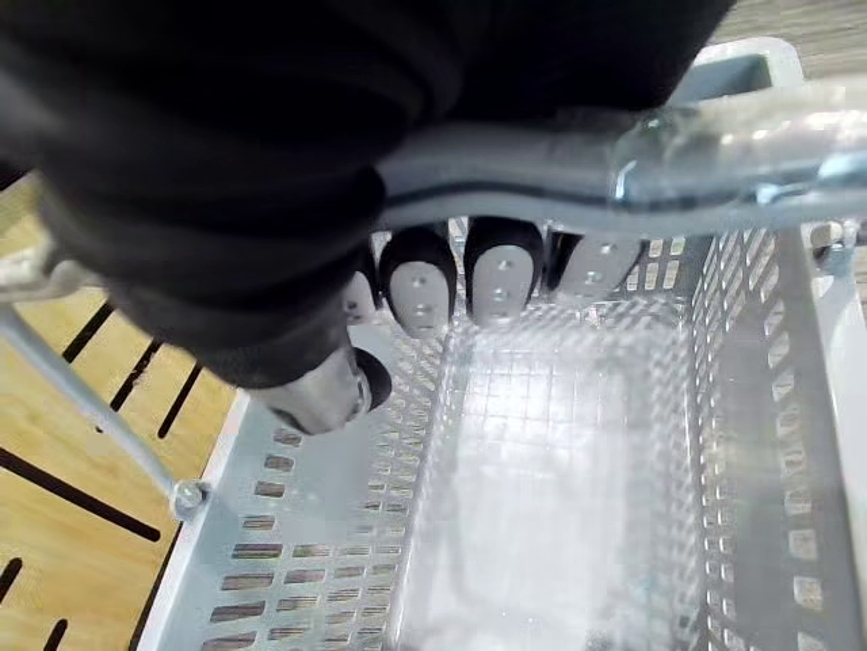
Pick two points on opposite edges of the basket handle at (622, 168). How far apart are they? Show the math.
True span ≈ 1.9 cm
Edge pixels: (616, 114), (630, 237)
Span in the image = sqrt((630 - 616)^2 + (237 - 114)^2) = 124 px
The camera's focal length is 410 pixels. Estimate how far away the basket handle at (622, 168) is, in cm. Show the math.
Distance = focal length * true span / span in the image = 410 * 1.9 / 124 = 6.3 cm
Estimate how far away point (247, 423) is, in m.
0.206
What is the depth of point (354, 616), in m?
0.278
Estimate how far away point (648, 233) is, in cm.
6.8
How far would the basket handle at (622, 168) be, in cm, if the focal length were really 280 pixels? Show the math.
Distance = focal length * true span / span in the image = 280 * 1.9 / 124 = 4.3 cm
